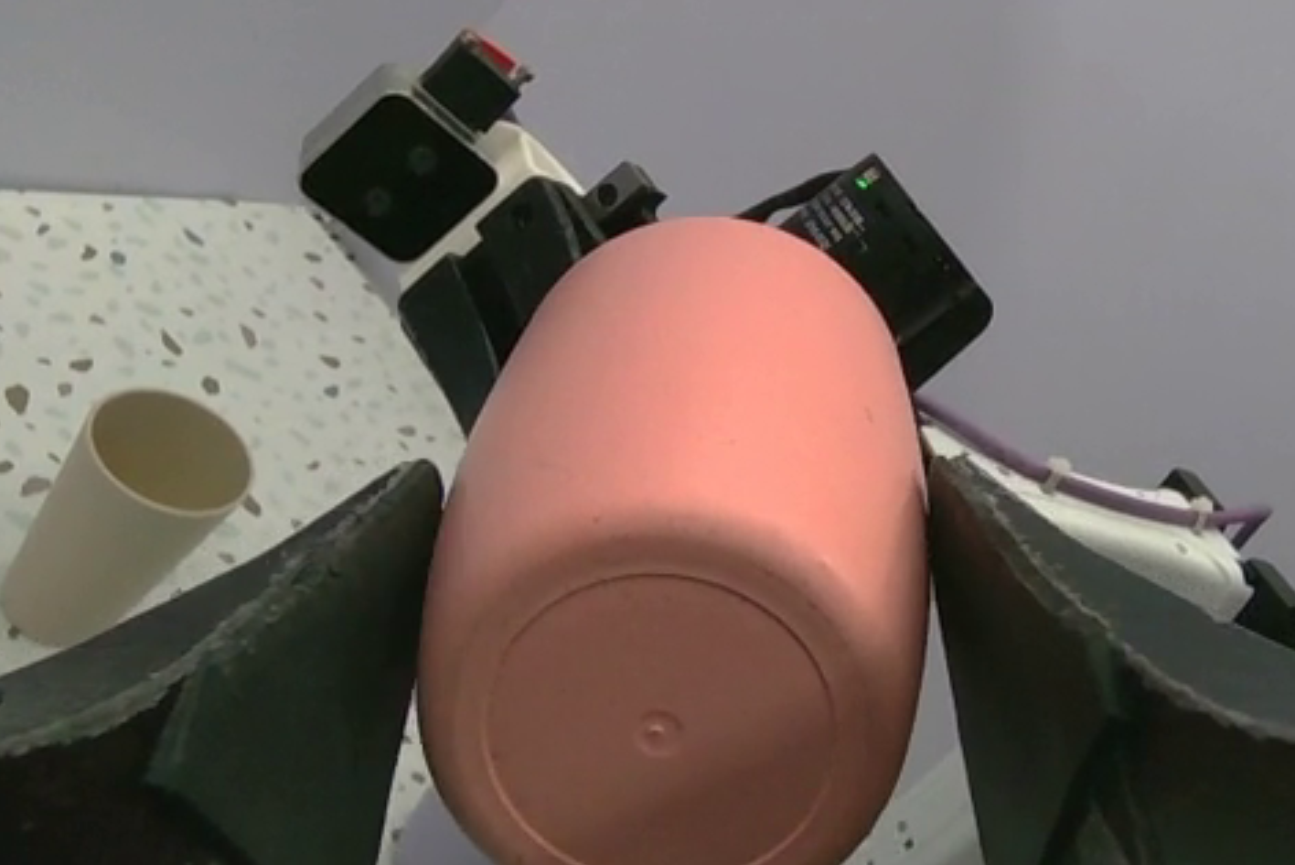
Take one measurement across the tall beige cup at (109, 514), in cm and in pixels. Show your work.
Physical size ≈ 7.4 cm
Endpoints: (62, 467), (167, 572)
Apparent size = sqrt((167 - 62)^2 + (572 - 467)^2) = 148 px
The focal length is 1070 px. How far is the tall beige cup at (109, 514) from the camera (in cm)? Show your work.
Distance from the camera = focal length * physical size / apparent size = 1070 * 7.4 / 148 = 53.5 cm
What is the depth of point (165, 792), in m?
0.07
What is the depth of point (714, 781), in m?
0.11
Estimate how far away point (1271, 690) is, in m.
0.07
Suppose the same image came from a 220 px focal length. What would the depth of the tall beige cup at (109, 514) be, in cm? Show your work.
Distance from the camera = focal length * physical size / apparent size = 220 * 7.4 / 148 = 11.0 cm
